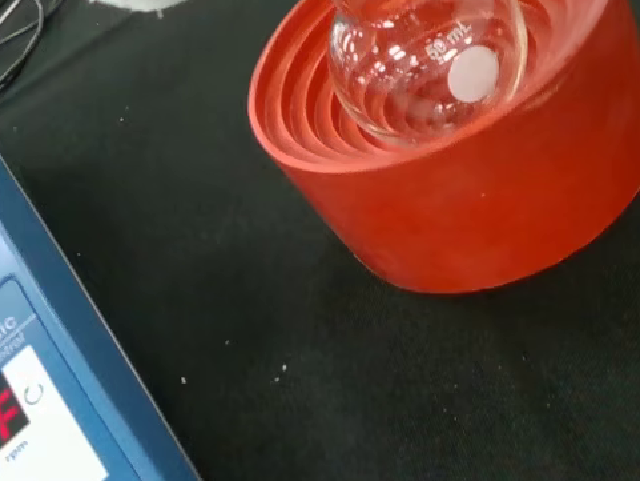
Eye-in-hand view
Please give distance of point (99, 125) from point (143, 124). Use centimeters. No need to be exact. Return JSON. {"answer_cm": 3}
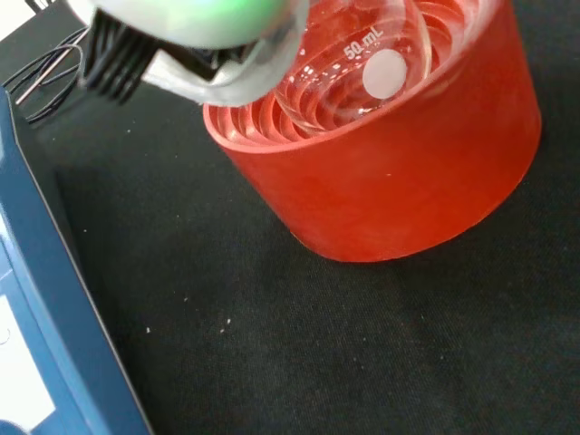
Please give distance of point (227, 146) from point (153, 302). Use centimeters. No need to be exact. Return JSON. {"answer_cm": 8}
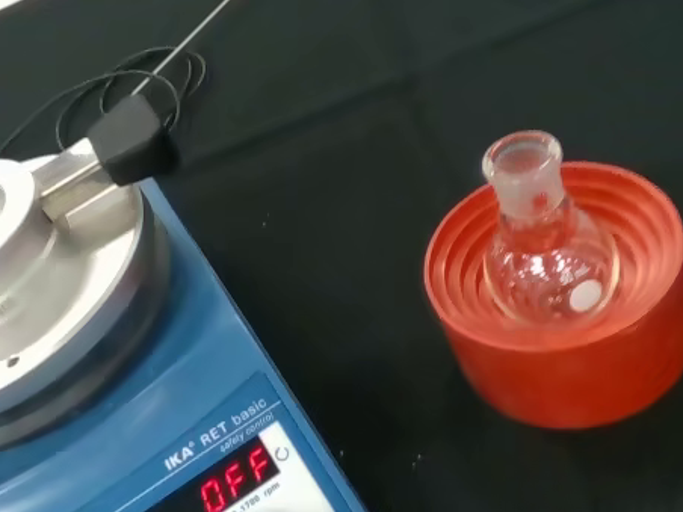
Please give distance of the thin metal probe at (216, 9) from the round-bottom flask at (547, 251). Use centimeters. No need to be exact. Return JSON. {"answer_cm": 41}
